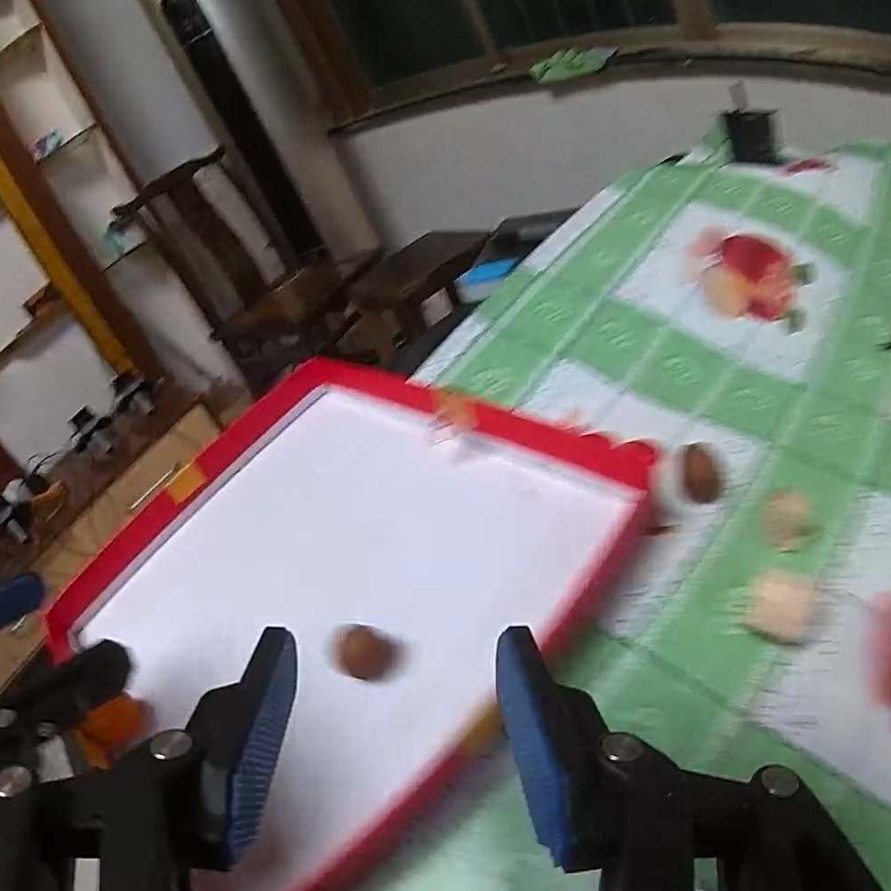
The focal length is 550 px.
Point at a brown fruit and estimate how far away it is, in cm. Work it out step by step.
Position in the image: (366, 656)
Opposite edges: (334, 638), (392, 667)
Size in the image = sqrt((392 - 334)**2 + (667 - 638)**2) = 65 px
True size ~ 2.7 cm
Depth = focal length * true size / size in the image = 550 * 2.7 / 65 = 22.8 cm
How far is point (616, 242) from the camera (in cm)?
34.5
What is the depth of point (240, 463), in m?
0.37
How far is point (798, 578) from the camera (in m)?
0.16
